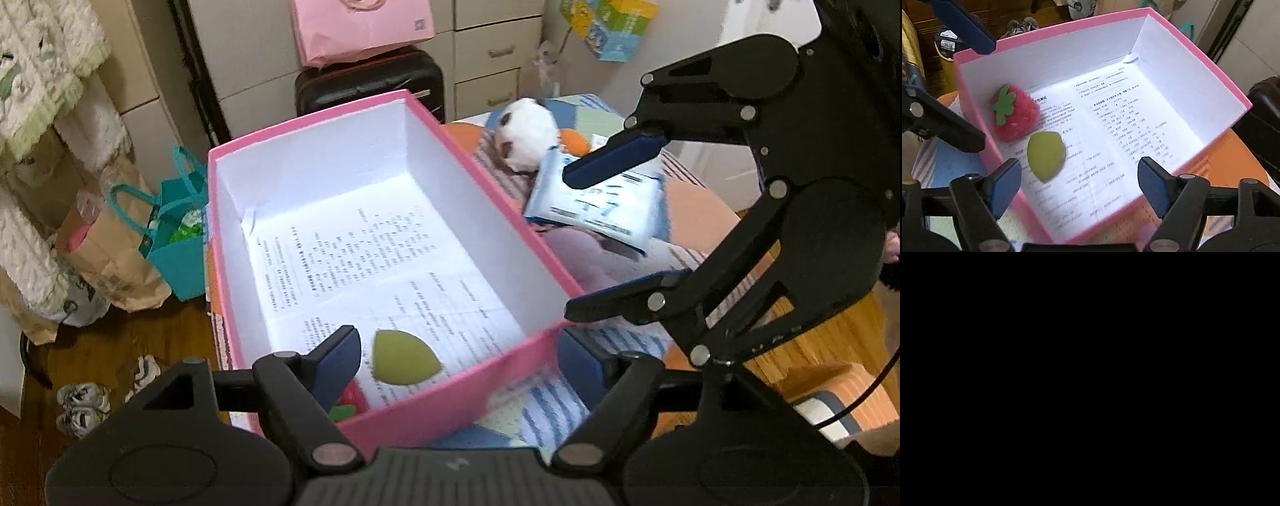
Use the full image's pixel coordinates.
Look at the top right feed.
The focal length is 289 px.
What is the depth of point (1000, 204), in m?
0.106
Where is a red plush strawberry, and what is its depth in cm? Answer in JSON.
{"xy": [1016, 114], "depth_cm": 32.2}
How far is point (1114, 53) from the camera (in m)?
0.440
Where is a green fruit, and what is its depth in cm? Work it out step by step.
Pixel: (1045, 150)
Edges: (1043, 131), (1050, 180)
Size in the image = sqrt((1050 - 1043)**2 + (180 - 131)**2) = 49 px
True size ~ 5.6 cm
Distance from the camera = focal length * true size / size in the image = 289 * 5.6 / 49 = 33.0 cm
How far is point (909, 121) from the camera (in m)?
0.109
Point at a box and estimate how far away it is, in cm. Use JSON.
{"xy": [1064, 48], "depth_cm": 36.4}
